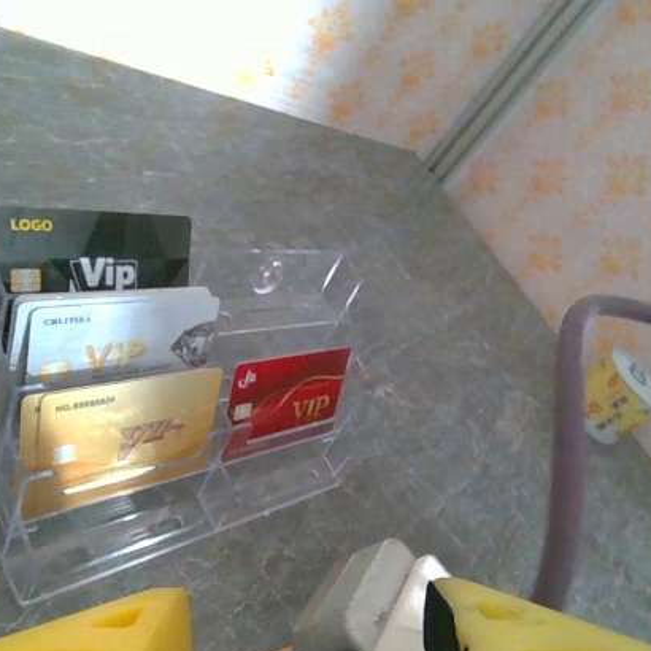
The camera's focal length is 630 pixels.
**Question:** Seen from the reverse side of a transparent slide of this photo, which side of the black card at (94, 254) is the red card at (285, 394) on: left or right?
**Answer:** left

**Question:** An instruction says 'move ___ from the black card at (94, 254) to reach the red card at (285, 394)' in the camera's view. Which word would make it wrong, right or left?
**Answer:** left

